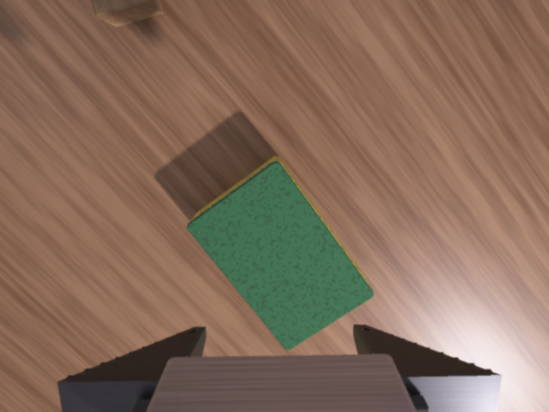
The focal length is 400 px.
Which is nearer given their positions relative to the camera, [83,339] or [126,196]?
[126,196]

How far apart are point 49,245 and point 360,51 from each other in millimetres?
257

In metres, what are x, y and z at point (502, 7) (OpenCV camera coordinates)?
(0.144, -0.125, 0.249)

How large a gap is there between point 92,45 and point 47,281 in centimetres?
17.3

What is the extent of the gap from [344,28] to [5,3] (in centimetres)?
21.4

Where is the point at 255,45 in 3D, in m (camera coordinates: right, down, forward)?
(-0.012, -0.104, 0.257)

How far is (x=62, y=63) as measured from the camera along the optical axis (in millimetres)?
261

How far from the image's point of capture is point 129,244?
0.291 meters

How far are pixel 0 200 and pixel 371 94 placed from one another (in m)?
0.267

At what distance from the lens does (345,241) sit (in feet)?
0.946

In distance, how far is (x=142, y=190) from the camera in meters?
0.281

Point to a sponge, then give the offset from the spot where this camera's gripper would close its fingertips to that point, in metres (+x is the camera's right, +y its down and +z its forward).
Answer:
(280, 254), offset (0.002, -0.021, 0.090)

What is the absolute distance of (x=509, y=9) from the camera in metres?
0.249

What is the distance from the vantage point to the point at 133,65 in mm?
261

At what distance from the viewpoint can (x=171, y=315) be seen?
30.5 centimetres

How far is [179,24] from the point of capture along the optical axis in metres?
0.255
